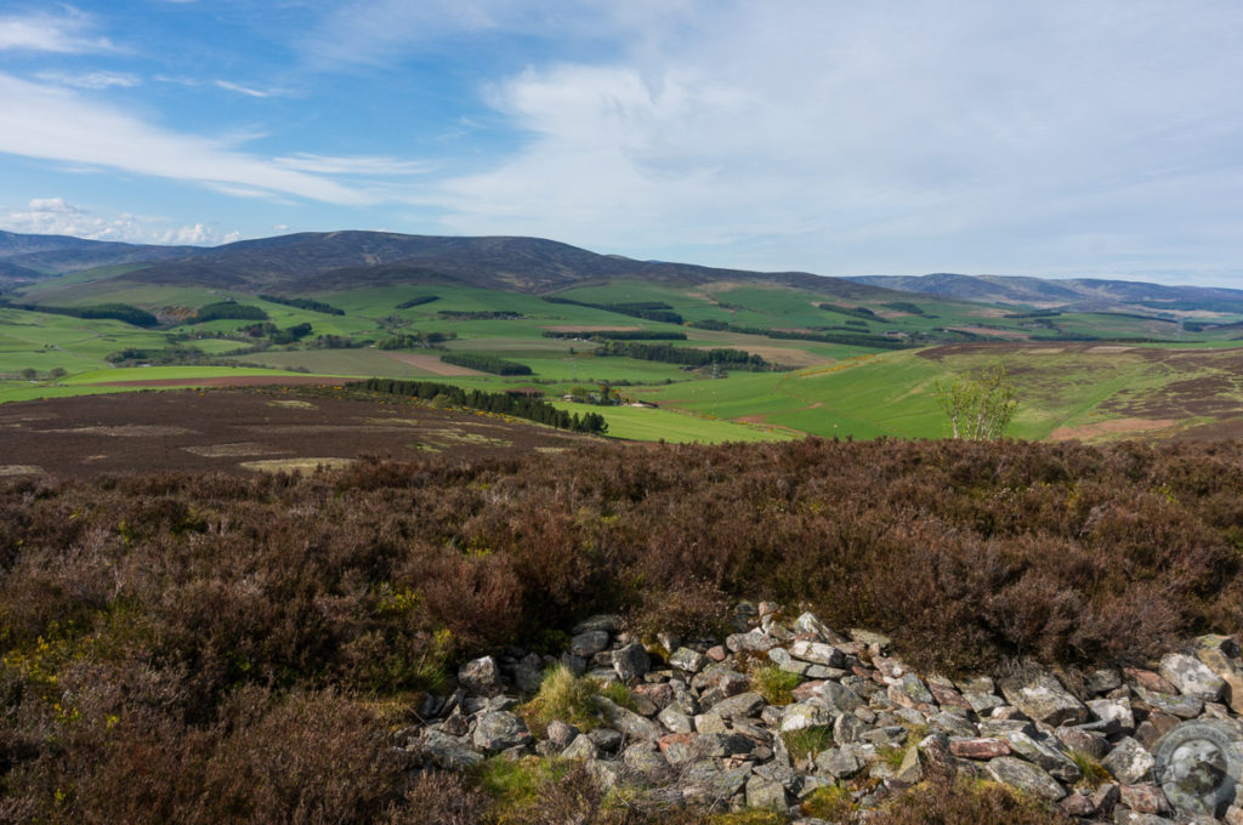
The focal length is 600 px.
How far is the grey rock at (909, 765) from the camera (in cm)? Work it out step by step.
Edge pixels: (917, 746), (900, 782)
Real size ≈ 29.2 cm
Apparent size = √((917 − 900)² + (782 − 746)²) = 40 px
Distance from the camera = focal length × real size / apparent size = 600 × 29.2 / 40 = 438.0 cm
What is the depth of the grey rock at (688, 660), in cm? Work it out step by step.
Edge pixels: (671, 654), (704, 666)
Real size ≈ 36.0 cm
Apparent size = √((704 − 671)² + (666 − 654)²) = 35 px
Distance from the camera = focal length × real size / apparent size = 600 × 36.0 / 35 = 617.1 cm
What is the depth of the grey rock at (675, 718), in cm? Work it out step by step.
Edge pixels: (662, 709), (691, 732)
Real size ≈ 32.3 cm
Apparent size = √((691 − 662)² + (732 − 709)²) = 37 px
Distance from the camera = focal length × real size / apparent size = 600 × 32.3 / 37 = 523.8 cm
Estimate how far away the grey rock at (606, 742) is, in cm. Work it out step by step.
Edge pixels: (587, 736), (624, 736)
Real size ≈ 30.5 cm
Apparent size = 624 − 587 = 37 px
Distance from the camera = focal length × real size / apparent size = 600 × 30.5 / 37 = 494.6 cm
